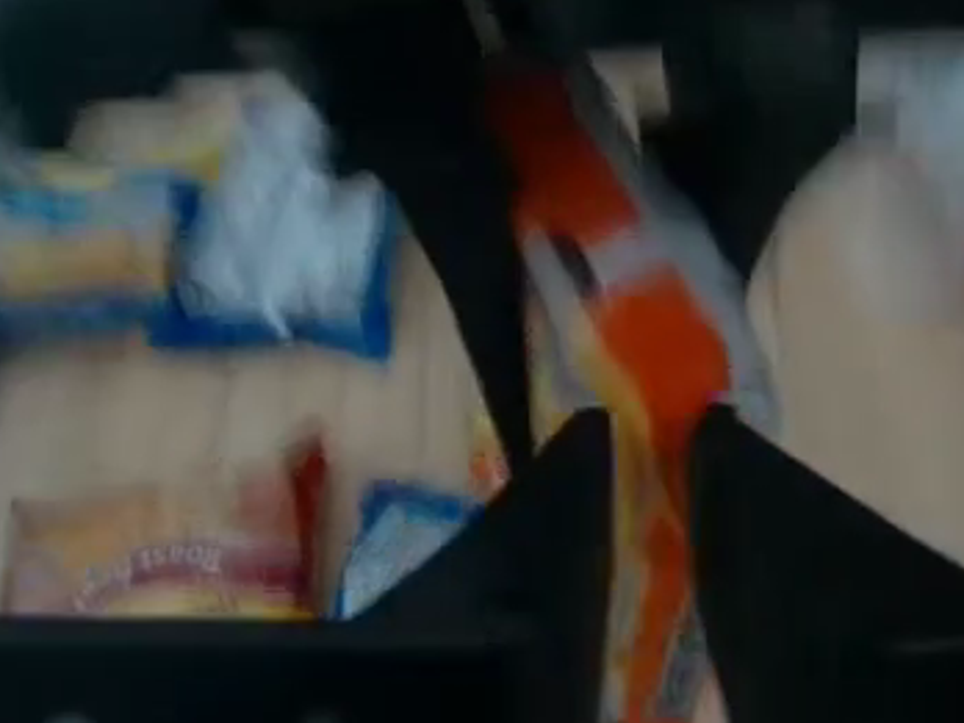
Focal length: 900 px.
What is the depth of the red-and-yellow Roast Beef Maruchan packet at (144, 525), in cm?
36.7
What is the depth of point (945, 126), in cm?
42.4
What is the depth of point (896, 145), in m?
0.447
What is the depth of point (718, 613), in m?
0.090
